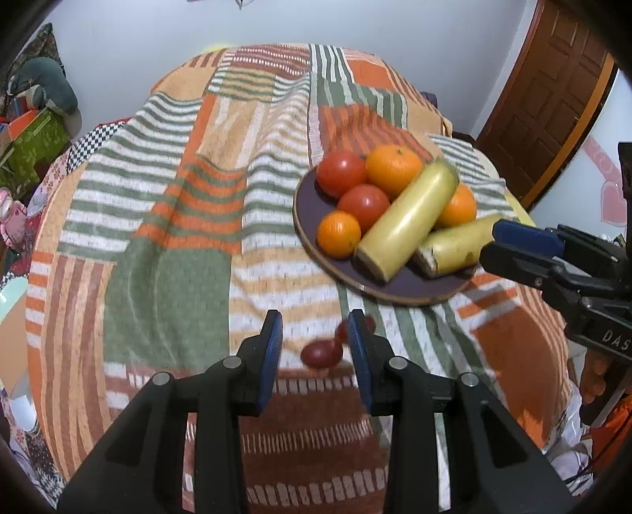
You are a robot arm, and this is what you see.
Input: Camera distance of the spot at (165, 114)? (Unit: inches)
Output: 10.3 in
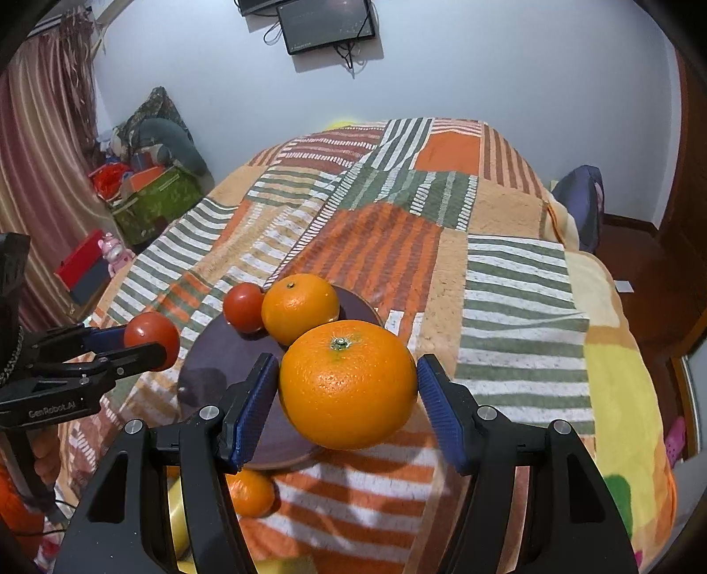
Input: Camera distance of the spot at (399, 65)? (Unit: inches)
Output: 33.5 in
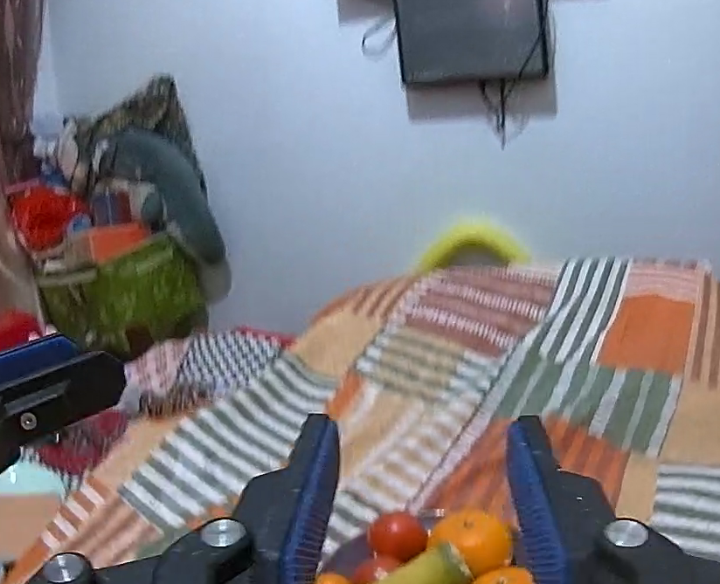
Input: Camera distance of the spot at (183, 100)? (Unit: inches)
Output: 66.2 in
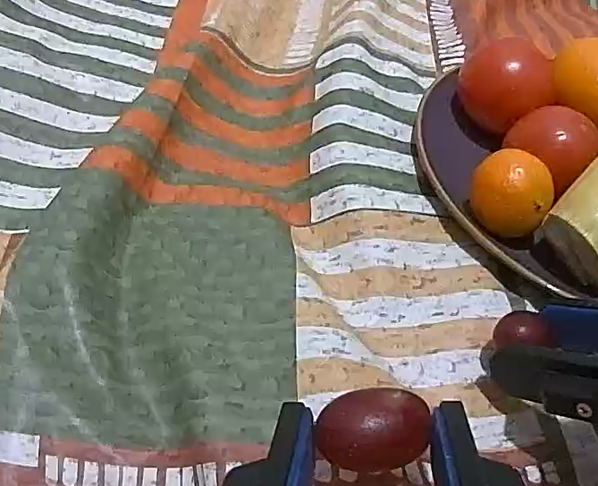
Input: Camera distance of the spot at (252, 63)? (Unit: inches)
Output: 11.4 in
